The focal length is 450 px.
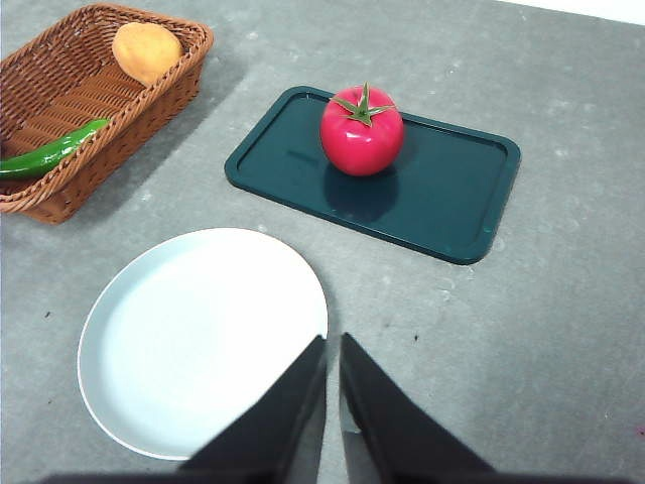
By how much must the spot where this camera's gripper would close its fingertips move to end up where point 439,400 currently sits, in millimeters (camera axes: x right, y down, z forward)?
(77, 84, 200)

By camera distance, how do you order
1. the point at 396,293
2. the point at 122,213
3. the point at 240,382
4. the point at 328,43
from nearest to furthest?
the point at 240,382 → the point at 396,293 → the point at 122,213 → the point at 328,43

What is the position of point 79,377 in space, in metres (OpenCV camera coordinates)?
(-0.178, 0.097, 0.323)

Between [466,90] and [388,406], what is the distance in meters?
0.50

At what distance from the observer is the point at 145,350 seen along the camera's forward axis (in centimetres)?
35.0

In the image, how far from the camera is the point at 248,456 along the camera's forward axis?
0.07 metres

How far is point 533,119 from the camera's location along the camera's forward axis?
48.8 centimetres

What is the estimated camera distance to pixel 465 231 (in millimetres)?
402

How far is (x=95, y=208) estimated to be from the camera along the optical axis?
445mm

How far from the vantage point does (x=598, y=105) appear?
49.6 centimetres

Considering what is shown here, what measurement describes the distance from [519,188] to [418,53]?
23.7 cm

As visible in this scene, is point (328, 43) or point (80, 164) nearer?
point (80, 164)

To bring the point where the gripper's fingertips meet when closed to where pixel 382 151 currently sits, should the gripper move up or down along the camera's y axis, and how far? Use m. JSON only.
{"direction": "up", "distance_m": 0.109}

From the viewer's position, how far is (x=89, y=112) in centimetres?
52.5

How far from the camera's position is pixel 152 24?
49.5 cm

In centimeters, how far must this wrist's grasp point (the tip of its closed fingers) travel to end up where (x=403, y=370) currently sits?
23.0

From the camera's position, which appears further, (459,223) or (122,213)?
(122,213)

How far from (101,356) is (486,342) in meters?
0.29

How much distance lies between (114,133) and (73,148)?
2.44 inches

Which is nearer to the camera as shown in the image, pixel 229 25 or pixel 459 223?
pixel 459 223

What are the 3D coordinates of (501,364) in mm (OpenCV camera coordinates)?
(126, 91, 336)

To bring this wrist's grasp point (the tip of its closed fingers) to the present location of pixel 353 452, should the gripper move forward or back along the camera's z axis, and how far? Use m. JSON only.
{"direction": "back", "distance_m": 0.023}

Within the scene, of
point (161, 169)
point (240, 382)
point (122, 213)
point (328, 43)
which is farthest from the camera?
point (328, 43)

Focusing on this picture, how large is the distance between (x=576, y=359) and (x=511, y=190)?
0.17 metres

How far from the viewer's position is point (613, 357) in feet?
1.10

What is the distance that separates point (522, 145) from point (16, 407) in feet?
1.63

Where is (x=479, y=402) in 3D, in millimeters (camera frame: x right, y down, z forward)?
(105, 114, 321)
